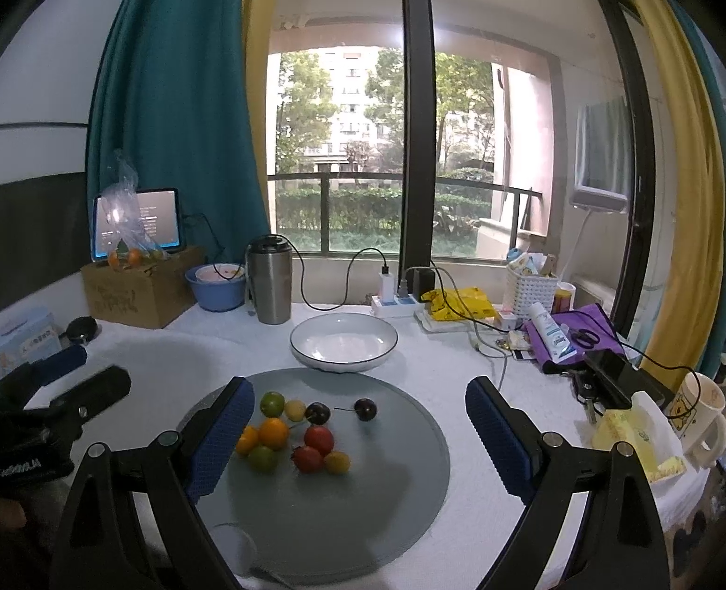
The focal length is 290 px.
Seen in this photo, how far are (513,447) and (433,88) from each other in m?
0.726

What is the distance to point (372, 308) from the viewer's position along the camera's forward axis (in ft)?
2.156

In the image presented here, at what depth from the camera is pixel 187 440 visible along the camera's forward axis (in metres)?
0.065

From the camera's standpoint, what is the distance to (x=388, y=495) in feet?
0.731

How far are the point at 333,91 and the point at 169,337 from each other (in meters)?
0.729

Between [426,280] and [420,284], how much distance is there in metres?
0.016

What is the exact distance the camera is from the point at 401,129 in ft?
2.220

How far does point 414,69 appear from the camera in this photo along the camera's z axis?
527 mm

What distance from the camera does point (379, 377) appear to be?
1.350ft

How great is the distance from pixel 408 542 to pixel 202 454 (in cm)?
21.3

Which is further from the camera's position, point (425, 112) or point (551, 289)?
point (425, 112)

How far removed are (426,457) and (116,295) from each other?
0.653 meters

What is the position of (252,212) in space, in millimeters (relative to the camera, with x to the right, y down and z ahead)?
(-233, -177, 565)

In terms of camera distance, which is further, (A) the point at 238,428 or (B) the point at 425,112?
(B) the point at 425,112

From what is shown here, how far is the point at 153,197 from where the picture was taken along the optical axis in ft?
1.839

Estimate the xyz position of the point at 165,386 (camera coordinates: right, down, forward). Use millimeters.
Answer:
(-293, 136, 339)

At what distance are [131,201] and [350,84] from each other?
24.81 inches

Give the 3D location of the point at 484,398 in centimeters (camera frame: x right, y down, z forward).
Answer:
(4.3, 3.6, 9.0)

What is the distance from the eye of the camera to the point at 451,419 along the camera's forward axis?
0.321m

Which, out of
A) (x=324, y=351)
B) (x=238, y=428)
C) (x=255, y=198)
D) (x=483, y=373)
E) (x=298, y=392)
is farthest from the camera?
(x=255, y=198)

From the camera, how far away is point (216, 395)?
0.343 metres

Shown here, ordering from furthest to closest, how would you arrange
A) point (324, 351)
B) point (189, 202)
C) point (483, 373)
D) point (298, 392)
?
1. point (189, 202)
2. point (324, 351)
3. point (483, 373)
4. point (298, 392)

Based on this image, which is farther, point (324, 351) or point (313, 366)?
point (324, 351)
